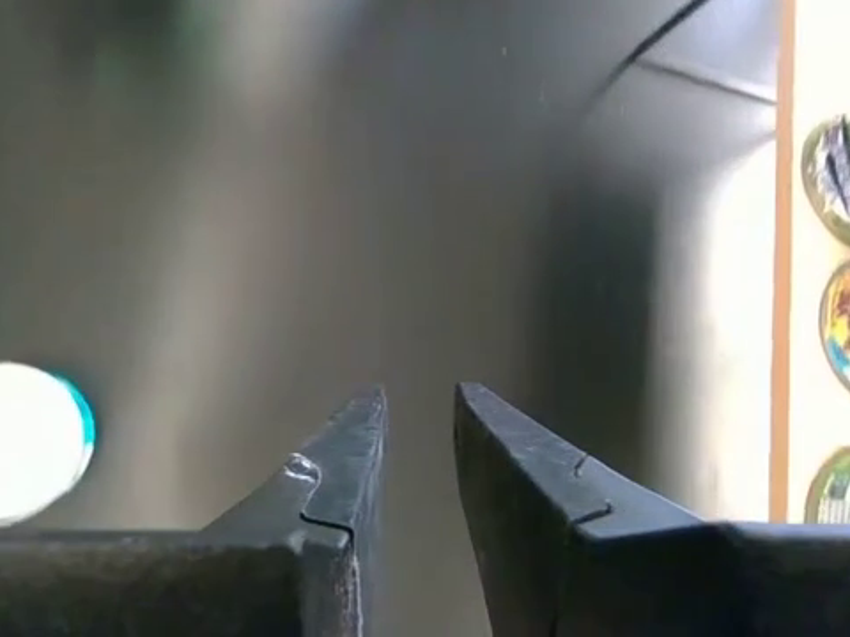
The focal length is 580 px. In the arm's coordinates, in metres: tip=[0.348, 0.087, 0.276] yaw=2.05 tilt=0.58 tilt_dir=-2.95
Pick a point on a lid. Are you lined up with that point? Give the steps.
Lid: pixel (2, 434)
Spot straight below the gripper: (318, 425)
Offset right in the image ≈ -0.175 m
Offset up in the image ≈ -0.007 m
Image right, in the arm's axes = (cos(yaw), sin(yaw)) = (cos(2.05), sin(2.05)) = (-0.461, 0.887)
Image up, in the arm's axes = (-sin(yaw), cos(yaw)) = (-0.887, -0.461)
Move = offset right × image right + offset up × image up = -0.175 × (-0.461, 0.887) + (-0.007) × (-0.887, -0.461) = (0.087, -0.152) m
Goal = tip + move = (0.348, 0.087) + (0.087, -0.152) = (0.435, -0.065) m
Distance to move = √(0.087² + (-0.152)²) = 0.175 m
Lined up (within 0.02 m)? 0.175 ≥ 0.02, so no
